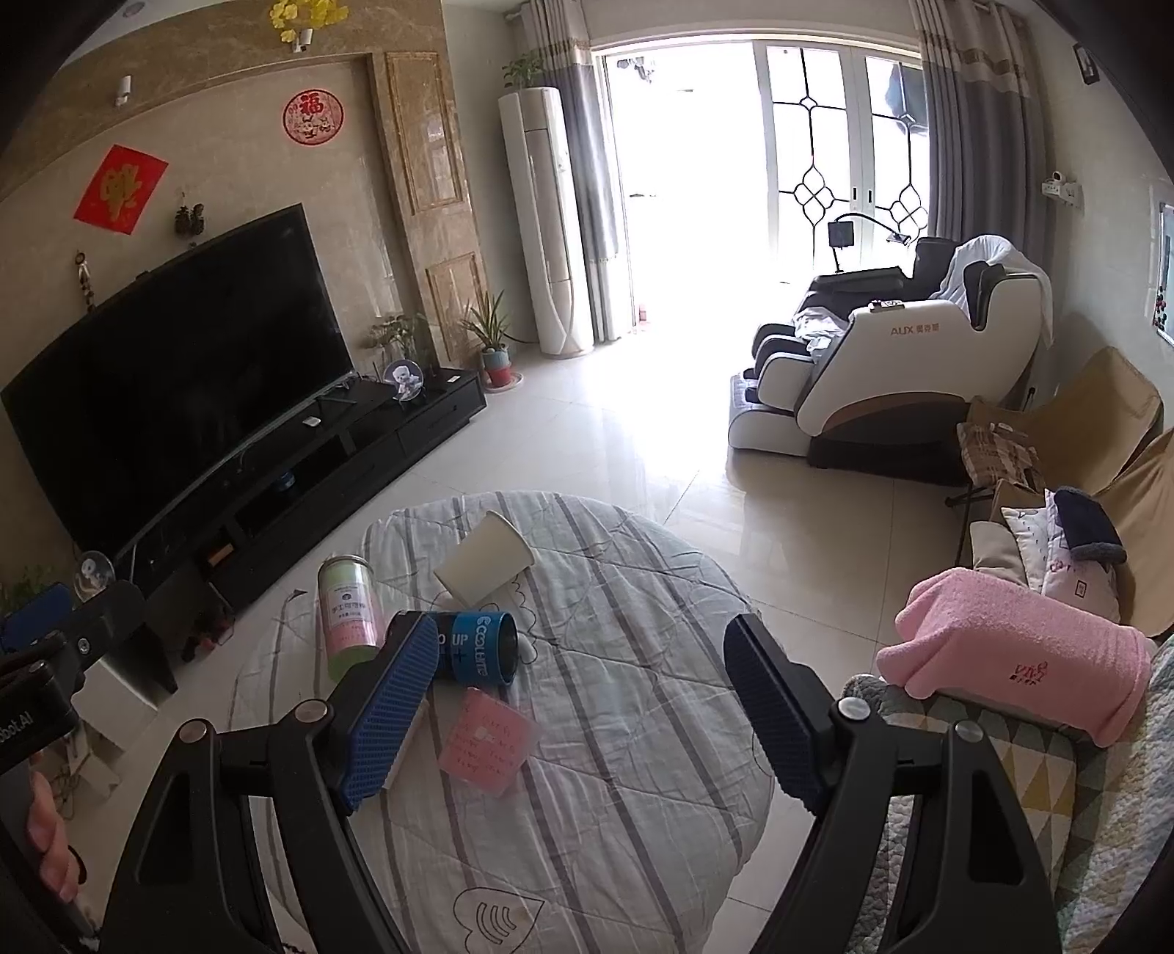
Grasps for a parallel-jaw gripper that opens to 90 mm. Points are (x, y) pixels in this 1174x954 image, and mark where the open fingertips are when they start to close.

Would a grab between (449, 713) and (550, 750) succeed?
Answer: Yes

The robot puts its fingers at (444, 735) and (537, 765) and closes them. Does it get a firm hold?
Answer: Yes

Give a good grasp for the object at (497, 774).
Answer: [[447, 724], [533, 775]]

